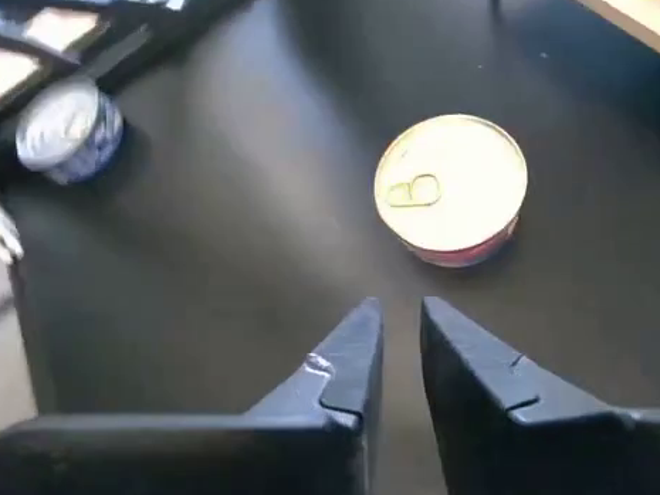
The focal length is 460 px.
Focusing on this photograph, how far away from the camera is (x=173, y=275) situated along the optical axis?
0.365m

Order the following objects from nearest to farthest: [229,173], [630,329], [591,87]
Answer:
[630,329], [591,87], [229,173]

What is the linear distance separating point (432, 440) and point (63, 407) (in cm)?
27.0

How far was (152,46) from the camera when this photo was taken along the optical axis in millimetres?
464

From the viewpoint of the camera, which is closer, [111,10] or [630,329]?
[630,329]

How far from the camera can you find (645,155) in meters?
0.275

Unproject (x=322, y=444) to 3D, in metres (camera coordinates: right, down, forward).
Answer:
(0.000, 0.015, 0.035)

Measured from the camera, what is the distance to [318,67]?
39.5 cm

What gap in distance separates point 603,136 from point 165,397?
13.53 inches

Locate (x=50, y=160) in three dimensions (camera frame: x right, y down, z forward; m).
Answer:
(-0.238, -0.074, 0.411)

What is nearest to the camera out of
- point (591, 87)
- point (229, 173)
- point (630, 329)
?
point (630, 329)

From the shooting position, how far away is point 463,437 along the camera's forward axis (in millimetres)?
74

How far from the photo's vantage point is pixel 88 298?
38.5 cm

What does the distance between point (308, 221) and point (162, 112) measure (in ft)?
0.661

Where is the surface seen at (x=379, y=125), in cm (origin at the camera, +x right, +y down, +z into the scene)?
(3.9, -9.3, 35.2)

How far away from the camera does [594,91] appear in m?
0.302

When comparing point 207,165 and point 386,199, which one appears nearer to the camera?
point 386,199

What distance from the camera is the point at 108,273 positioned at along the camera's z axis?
388 millimetres

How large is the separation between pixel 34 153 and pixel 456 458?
1.499ft

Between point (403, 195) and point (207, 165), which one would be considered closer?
point (403, 195)

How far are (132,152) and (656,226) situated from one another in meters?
0.417

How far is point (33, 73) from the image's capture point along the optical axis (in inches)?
19.83

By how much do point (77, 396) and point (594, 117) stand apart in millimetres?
416
